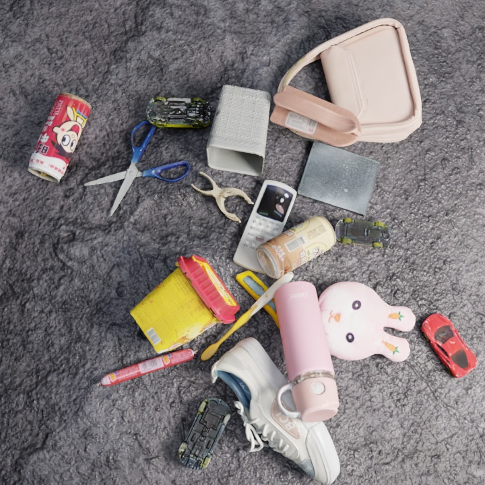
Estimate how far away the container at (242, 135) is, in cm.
98.5
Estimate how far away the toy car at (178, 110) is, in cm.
100.7
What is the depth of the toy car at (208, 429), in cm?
90.9
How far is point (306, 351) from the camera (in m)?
0.85
